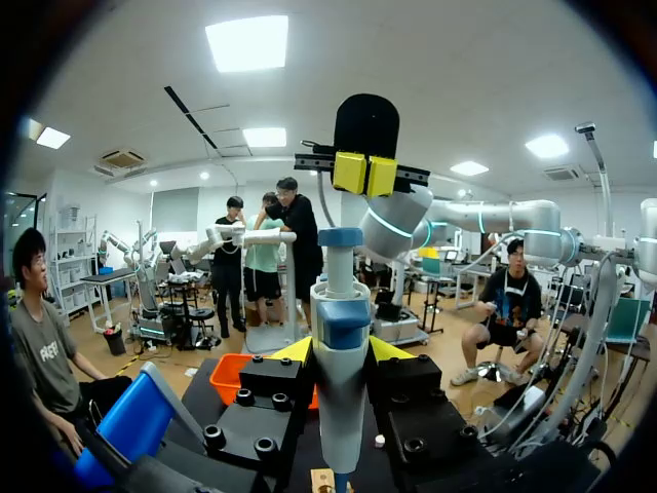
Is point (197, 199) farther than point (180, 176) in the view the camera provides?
Yes

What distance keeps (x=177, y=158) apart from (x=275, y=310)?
124.98 inches

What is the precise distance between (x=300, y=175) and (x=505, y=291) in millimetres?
4388

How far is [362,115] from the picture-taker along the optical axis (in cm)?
18.8

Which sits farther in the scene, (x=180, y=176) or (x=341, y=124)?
(x=180, y=176)

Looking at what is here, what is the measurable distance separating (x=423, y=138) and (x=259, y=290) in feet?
10.00

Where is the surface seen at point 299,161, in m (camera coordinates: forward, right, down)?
(0.200, -0.039, -0.094)

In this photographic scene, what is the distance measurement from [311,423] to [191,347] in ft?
7.16

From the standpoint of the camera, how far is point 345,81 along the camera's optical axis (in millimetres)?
1542

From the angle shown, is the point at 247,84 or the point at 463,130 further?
the point at 463,130

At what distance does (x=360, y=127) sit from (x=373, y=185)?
11.5 cm

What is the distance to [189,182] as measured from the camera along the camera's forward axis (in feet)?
13.37

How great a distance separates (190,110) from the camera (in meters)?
1.57

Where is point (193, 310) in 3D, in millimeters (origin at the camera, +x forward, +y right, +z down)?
(2081, -1686, 630)

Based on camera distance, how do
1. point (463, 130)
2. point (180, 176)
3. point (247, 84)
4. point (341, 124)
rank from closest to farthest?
point (341, 124) → point (247, 84) → point (463, 130) → point (180, 176)

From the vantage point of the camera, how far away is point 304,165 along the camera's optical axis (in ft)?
0.66

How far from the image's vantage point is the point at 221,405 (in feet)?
1.34

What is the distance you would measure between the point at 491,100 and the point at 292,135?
2.59m

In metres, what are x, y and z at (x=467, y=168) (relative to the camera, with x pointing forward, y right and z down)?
(3.524, 2.569, -1.742)

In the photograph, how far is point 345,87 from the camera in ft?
5.39

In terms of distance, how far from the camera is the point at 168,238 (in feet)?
14.60

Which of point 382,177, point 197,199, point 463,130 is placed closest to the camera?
point 382,177

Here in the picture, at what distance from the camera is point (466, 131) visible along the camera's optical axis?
2.20 metres
